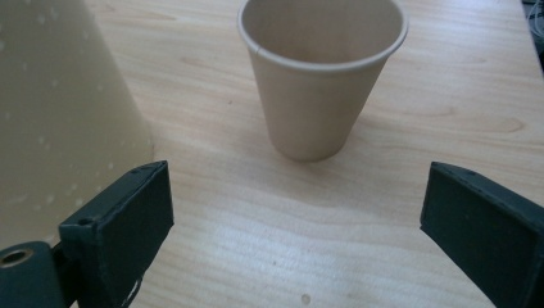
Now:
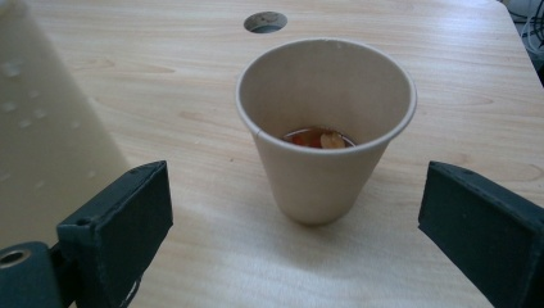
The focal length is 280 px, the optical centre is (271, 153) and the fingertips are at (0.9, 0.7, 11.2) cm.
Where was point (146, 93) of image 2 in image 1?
[148, 38]
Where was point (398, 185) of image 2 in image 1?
[386, 131]
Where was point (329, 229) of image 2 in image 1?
[319, 165]
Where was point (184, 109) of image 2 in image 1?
[185, 55]
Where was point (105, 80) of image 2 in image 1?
[106, 24]
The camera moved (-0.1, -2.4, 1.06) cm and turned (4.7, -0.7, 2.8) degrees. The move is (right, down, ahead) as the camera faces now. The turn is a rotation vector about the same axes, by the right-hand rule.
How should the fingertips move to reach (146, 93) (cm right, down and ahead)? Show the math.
In image 1: (148, 38)
Lens distortion: small
Corrected for the turn = (148, 38) rotated by (-4.7, 0.7, -2.8) degrees = (151, 70)
Parallax in y = 70 - 93 = -23 px
Pixels from centre = 70 - 153 = -83 px
Depth = (focal length * move down - pixels from centre * move ahead) / parallax = (280 * (-2.4) - (-83) * 1.06) / (-23) = (-672 - (-87.98)) / (-23) = -584.02 / (-23) = 25.4 cm
Right of the camera ~ -11.4 cm
Down from the camera ~ -5.6 cm
From the fingertips = (right, down, depth) - fingertips = (-11.4, -5.6, 25.4) - (0.9, 0.7, 11.2) = (-12.3, -6.3, 14.2) cm
Would closing now pinch that exact spot? no
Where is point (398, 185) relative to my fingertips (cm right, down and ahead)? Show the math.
In image 1: (386, 131)
Lens distortion: small
Corrected for the turn = (386, 131) rotated by (-4.7, 0.7, -2.8) degrees = (389, 148)
Parallax in y = 148 - 185 = -37 px
Pixels from centre = 148 - 153 = -5 px
Depth = (focal length * move down - pixels from centre * move ahead) / parallax = (280 * (-2.4) - (-5) * 1.06) / (-37) = (-672 - (-5.3)) / (-37) = -666.7 / (-37) = 18.0 cm
Right of the camera = (x - centre x) * depth / focal length = (398 - 271) * 18.0 / 280 = 8.2 cm
Down from the camera = (y - centre y) * depth / focal length = (185 - 153) * 18.0 / 280 = 2.1 cm
From the fingertips = (right, down, depth) - fingertips = (8.2, 2.1, 18.0) - (0.9, 0.7, 11.2) = (7.3, 1.4, 6.8) cm
Would closing now pinch that exact spot? no
